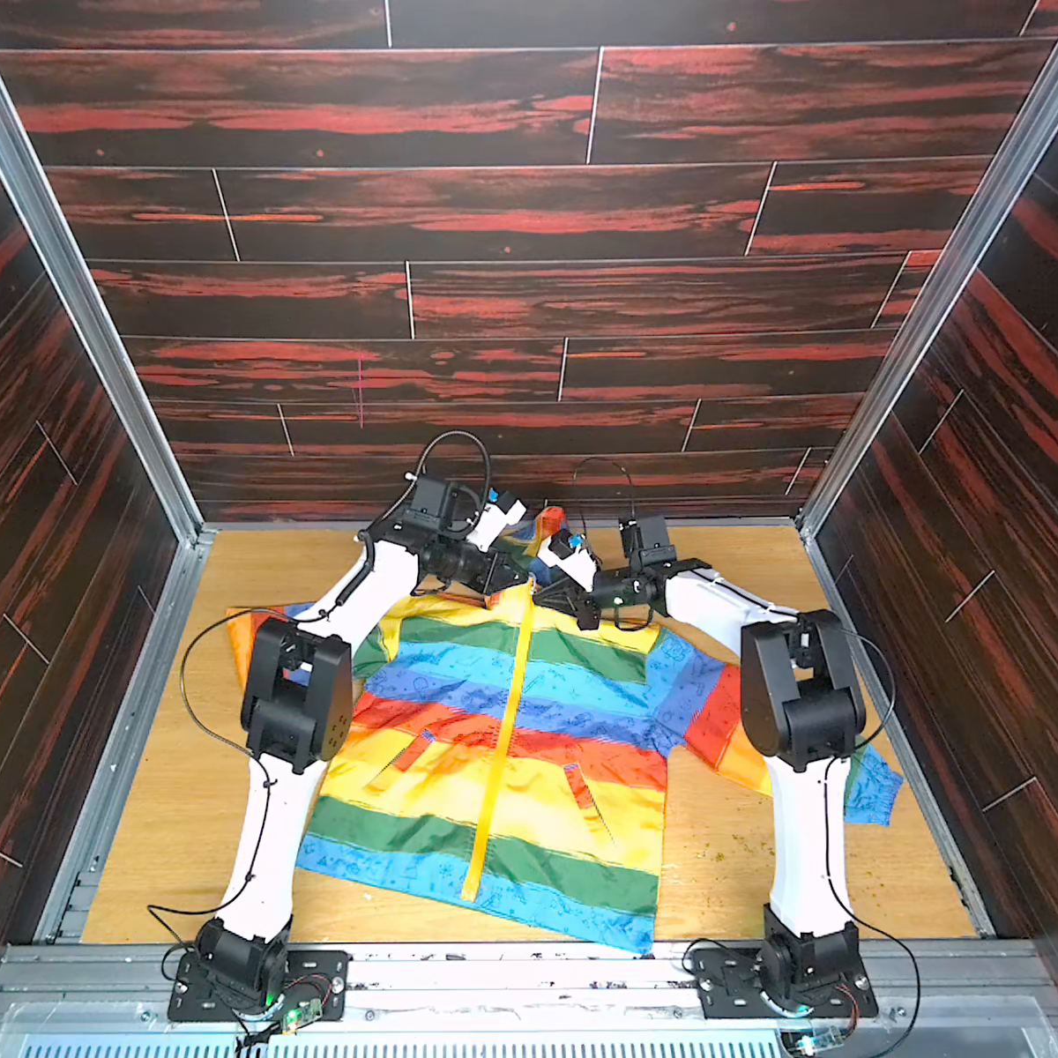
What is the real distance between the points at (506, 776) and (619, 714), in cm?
20.0
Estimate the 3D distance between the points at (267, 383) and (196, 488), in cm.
29.0
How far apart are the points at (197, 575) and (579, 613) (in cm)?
70.8
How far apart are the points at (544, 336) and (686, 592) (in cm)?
44.3
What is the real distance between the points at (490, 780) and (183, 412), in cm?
76.3
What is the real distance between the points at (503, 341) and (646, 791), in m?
0.677
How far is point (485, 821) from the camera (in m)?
0.876
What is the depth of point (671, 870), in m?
0.837
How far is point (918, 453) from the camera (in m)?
0.957
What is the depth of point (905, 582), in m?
0.984
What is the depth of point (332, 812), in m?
0.882
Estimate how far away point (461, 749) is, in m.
0.936
